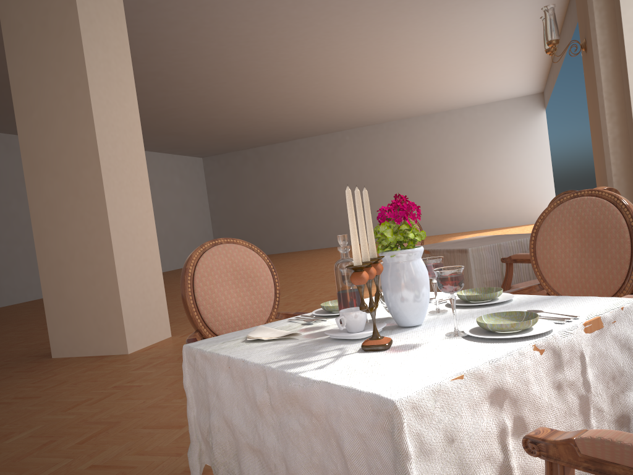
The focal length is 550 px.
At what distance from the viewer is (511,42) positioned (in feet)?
36.0

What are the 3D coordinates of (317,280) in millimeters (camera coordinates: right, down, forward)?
(15, 597, 9019)

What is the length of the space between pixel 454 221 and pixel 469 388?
17817mm

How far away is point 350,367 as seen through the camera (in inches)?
38.4

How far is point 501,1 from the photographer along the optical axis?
8.62 m

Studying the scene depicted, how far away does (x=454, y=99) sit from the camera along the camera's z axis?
16208 millimetres

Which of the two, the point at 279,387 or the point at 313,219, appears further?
the point at 313,219

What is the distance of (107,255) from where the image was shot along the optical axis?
4.89m

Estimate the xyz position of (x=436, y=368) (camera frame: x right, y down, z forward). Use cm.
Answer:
(20, 20, 90)

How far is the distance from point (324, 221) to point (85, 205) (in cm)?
1492

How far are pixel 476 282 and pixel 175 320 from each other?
4.38m

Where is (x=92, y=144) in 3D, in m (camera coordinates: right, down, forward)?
(-1.98, -0.88, 4.85)

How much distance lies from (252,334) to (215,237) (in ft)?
66.3

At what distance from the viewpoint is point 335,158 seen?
19.3m

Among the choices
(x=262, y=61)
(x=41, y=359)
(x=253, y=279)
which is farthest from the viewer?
(x=262, y=61)

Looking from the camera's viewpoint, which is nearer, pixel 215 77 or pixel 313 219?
pixel 215 77

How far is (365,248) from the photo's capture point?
3.52ft

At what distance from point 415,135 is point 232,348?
702 inches

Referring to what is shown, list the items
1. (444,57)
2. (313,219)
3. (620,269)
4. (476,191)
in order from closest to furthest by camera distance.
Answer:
(620,269) < (444,57) < (476,191) < (313,219)

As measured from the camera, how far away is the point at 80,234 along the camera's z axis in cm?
497

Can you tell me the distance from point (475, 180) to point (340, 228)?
4.83 meters

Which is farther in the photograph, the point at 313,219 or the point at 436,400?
the point at 313,219

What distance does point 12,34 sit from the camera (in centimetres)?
505
